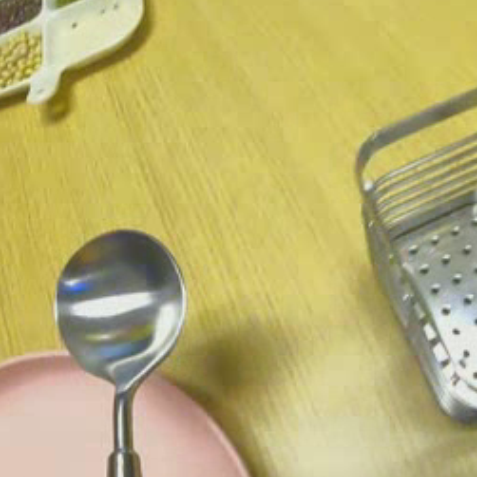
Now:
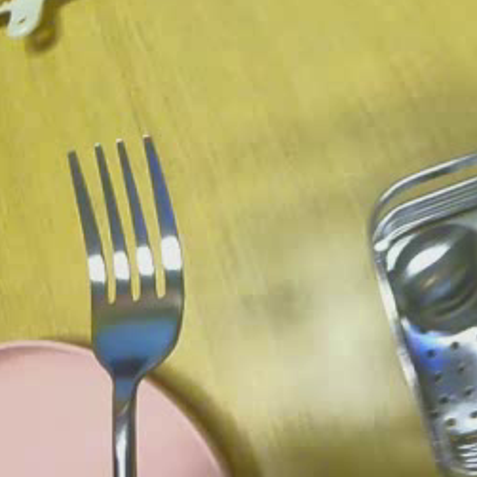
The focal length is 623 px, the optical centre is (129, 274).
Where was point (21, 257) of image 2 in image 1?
[31, 300]
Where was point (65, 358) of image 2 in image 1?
[72, 376]
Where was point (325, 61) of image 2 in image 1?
[312, 111]
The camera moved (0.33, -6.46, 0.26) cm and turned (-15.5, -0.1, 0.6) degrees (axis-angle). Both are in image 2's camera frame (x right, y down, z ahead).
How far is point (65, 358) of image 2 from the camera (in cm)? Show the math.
Match in image 1: (72, 376)
Lens distortion: too large to triangulate
Estimated depth ≈ 28.8 cm
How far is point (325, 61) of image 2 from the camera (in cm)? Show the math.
Match in image 1: (312, 111)
Lens distortion: too large to triangulate
Estimated depth ≈ 27.5 cm
